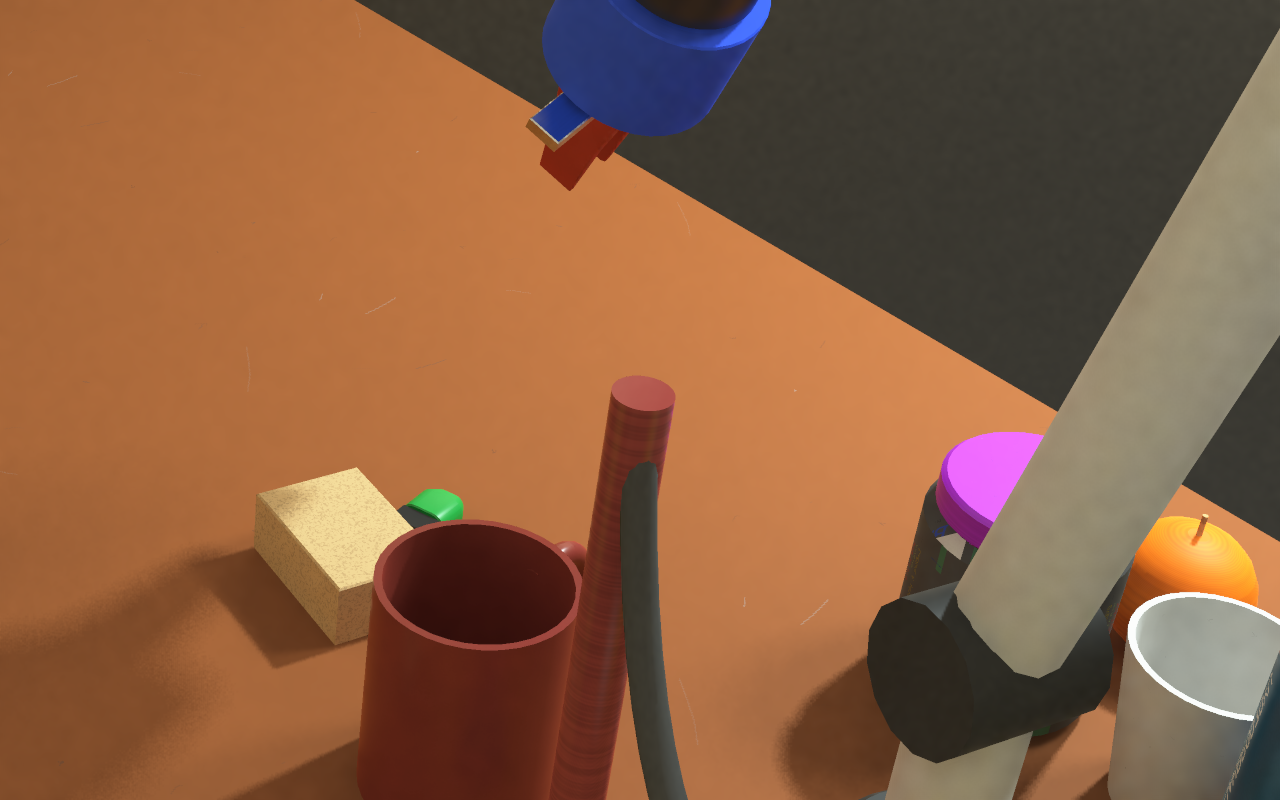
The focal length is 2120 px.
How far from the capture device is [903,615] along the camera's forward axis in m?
0.693

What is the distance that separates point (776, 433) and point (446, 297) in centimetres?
19.3

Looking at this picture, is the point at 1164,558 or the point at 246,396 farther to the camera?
the point at 246,396

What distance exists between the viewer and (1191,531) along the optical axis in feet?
2.964

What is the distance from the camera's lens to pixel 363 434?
38.85 inches

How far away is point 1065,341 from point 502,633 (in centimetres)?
223.5

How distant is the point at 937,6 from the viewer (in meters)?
3.953

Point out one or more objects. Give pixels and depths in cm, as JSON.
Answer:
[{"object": "mug", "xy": [460, 691], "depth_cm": 73.3}]

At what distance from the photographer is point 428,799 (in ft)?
2.498

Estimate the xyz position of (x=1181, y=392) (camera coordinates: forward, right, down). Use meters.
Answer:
(0.589, 0.150, -0.002)

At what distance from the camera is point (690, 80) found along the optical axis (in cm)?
78.6

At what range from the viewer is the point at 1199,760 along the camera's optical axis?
31.28 inches

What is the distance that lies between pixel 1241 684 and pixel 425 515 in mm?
346

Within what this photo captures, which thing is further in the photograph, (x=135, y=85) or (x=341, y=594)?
(x=135, y=85)

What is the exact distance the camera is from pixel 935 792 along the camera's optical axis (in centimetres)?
71.5

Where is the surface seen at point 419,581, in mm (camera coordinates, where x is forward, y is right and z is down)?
(788, -82, 67)

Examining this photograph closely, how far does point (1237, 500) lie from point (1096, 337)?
0.389 m
